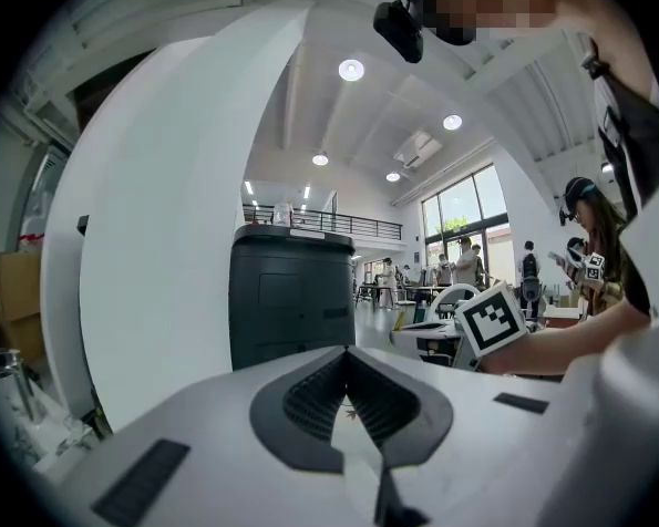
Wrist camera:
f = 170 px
What's the length of the vector from the point at <289, 177> to the point at <263, 153>? Report lengths in cm. Just the number.
129
The point at <380, 360> or the point at <278, 279>, which one's closer?
point at <380, 360>
how much behind the point at <193, 300> is the point at <263, 153>
Report lengths in cm. Just the number.
480
Please report the distance between the lens and the point at <479, 177>. Report lengths in cm. Just the number.
350
What depth would a depth sensor at the camera report for the point at <425, 247>? Report lengths in cm. Just the number.
557
